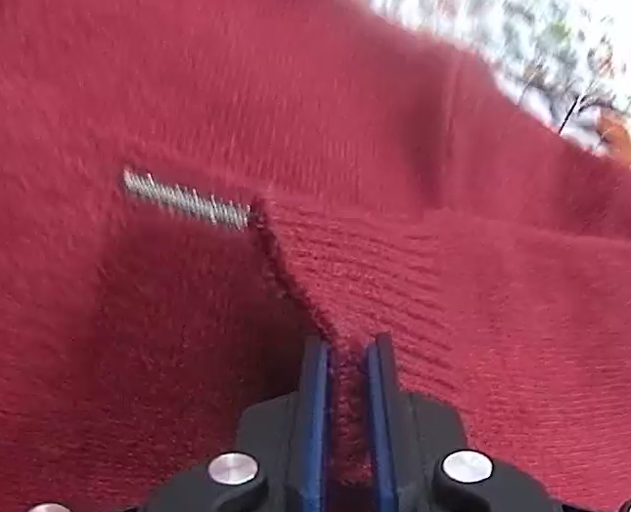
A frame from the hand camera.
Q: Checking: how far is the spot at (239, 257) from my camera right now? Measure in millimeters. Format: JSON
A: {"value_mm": 166}
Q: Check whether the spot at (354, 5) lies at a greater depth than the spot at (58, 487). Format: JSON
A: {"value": true}
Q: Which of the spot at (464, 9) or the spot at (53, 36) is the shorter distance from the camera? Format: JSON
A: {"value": "spot at (53, 36)"}
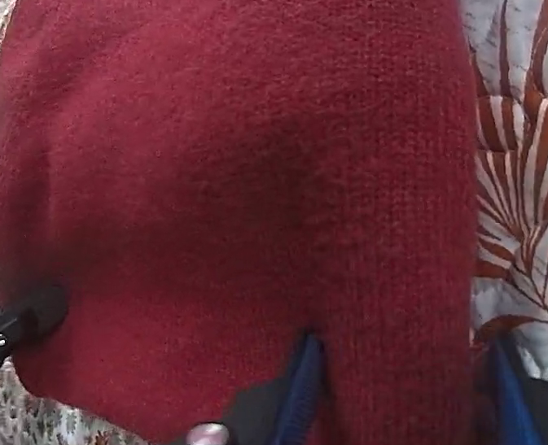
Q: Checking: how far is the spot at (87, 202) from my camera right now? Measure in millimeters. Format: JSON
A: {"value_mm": 174}
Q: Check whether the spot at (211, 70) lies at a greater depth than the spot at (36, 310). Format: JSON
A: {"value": false}
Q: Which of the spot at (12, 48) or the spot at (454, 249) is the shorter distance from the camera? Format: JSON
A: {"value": "spot at (454, 249)"}
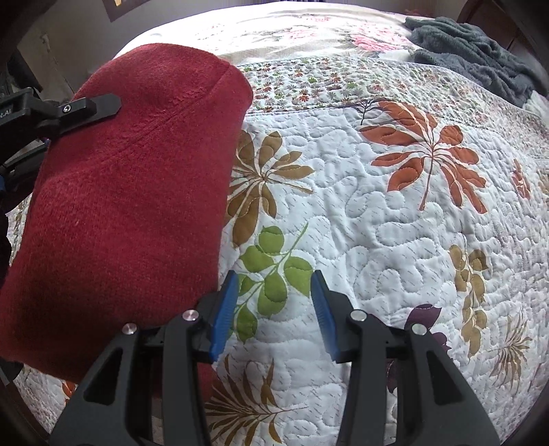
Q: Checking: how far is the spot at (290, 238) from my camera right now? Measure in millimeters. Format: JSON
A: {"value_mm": 161}
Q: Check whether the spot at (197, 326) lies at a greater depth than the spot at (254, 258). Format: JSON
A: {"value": false}
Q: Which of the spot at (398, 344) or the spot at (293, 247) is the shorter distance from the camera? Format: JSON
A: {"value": "spot at (398, 344)"}
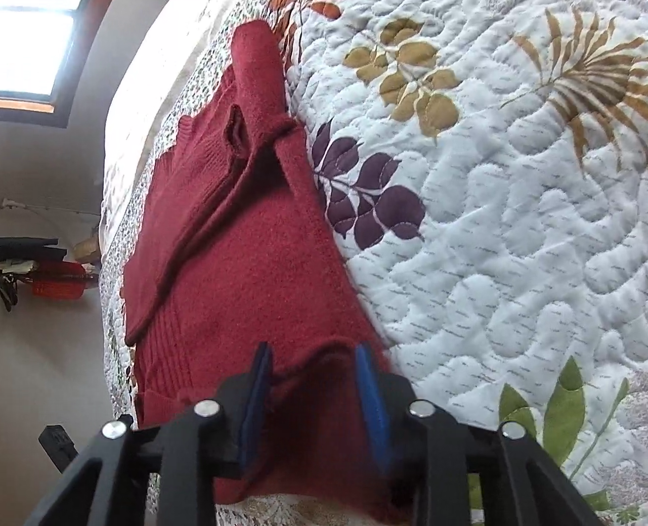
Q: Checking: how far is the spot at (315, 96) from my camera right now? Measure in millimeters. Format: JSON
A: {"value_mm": 183}
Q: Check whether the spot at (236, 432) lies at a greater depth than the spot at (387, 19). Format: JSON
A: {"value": false}
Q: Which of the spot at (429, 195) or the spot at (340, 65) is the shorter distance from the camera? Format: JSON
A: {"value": "spot at (429, 195)"}
